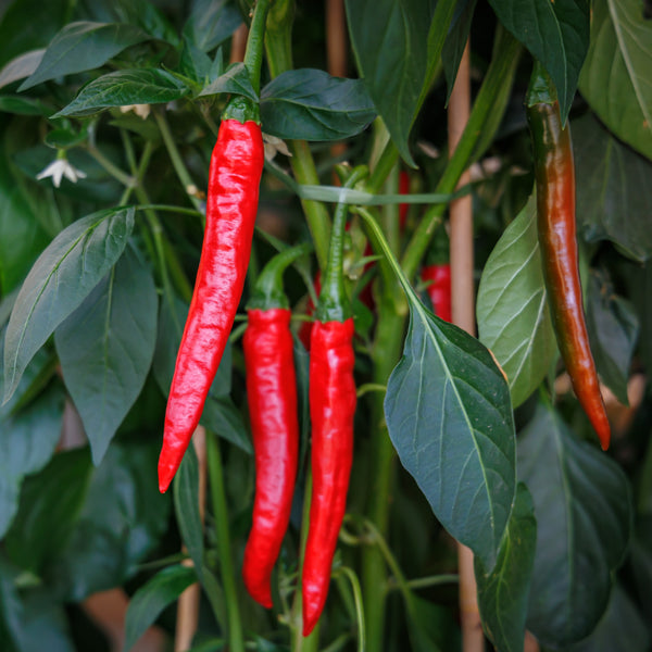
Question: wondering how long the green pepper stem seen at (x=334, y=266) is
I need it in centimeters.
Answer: approximately 5.3 cm

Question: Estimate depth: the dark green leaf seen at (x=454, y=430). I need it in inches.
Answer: approximately 11.9 in

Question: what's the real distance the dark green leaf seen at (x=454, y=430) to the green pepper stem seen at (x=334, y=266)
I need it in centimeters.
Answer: approximately 7.0 cm

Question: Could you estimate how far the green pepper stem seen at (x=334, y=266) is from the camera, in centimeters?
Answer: approximately 32.9 cm

